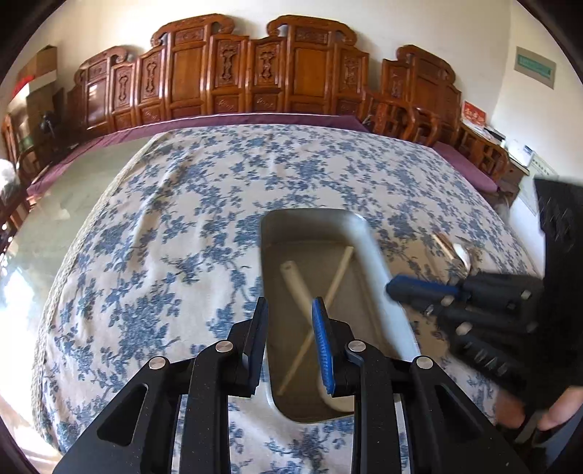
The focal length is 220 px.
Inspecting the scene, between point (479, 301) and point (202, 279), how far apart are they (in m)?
0.27

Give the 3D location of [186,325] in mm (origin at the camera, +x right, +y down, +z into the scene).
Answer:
(-107, 79, 202)

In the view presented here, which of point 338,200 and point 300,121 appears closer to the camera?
point 338,200

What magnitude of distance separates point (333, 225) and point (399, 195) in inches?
8.73

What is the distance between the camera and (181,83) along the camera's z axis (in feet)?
3.02

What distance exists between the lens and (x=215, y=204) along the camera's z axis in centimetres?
33.1

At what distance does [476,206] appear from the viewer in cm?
43.7

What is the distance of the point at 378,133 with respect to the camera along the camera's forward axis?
38.09 inches

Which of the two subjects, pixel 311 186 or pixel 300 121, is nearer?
pixel 311 186

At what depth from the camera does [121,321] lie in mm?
189

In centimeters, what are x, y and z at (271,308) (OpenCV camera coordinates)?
(-2.0, 6.2, 22.6)

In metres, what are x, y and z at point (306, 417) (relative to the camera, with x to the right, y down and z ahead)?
(0.014, 0.148, 0.154)

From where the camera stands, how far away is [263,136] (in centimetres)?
53.3

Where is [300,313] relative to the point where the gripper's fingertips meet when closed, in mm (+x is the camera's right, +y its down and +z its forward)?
(9, 32, 95)

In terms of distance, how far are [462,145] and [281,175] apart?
157.7cm

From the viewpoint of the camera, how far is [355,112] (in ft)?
3.74

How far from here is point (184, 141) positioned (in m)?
0.48

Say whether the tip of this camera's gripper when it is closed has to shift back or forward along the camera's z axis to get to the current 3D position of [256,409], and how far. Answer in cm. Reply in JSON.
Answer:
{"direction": "forward", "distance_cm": 2.5}

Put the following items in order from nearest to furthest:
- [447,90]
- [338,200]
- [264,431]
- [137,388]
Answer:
[137,388]
[264,431]
[338,200]
[447,90]

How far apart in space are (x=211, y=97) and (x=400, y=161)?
1.08 m

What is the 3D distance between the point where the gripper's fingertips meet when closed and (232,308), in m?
0.11

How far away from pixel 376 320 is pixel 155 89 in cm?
152.6

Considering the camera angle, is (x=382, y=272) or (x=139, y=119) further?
(x=139, y=119)

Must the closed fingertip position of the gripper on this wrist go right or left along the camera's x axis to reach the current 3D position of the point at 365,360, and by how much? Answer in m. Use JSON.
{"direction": "right", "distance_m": 0.027}

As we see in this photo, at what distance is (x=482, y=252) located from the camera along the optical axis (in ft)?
1.04

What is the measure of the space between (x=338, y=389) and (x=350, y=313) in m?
0.17

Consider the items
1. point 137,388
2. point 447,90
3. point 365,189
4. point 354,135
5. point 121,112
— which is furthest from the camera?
point 447,90
